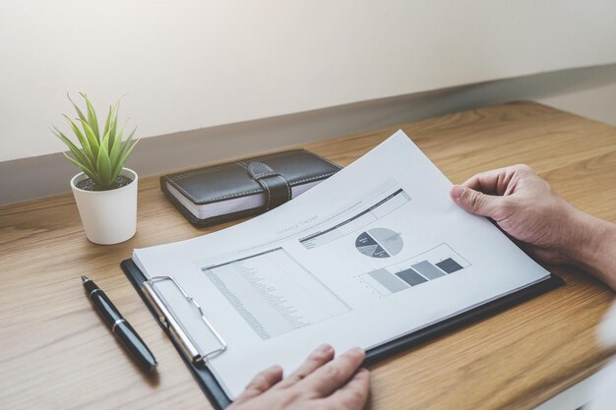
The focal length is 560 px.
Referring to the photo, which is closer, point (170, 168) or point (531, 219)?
point (531, 219)

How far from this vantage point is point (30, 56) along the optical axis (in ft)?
2.69

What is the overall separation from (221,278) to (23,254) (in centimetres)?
29

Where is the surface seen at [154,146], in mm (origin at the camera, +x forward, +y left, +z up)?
(1036, 281, 107)

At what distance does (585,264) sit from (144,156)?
744 millimetres

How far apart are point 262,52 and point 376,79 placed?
0.28m

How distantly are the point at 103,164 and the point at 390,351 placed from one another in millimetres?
427

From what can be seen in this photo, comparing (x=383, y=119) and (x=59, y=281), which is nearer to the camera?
(x=59, y=281)

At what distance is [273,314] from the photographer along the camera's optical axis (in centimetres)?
61

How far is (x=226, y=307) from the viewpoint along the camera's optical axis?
61 cm

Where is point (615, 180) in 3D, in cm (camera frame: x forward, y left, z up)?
(98, -53, 4)

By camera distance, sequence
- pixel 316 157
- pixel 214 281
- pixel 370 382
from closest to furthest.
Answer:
1. pixel 370 382
2. pixel 214 281
3. pixel 316 157

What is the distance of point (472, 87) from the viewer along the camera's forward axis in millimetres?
1418

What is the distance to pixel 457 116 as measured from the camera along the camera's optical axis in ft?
4.30

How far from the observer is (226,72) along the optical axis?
100cm

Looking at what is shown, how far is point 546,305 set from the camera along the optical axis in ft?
2.14

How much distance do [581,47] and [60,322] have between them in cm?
146

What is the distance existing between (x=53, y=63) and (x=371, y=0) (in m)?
0.61

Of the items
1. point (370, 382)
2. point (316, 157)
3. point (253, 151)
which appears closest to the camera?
point (370, 382)

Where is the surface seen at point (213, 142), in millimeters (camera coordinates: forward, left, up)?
(1099, 185, 123)

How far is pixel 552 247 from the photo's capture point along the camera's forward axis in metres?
0.73

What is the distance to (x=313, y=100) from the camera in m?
1.12
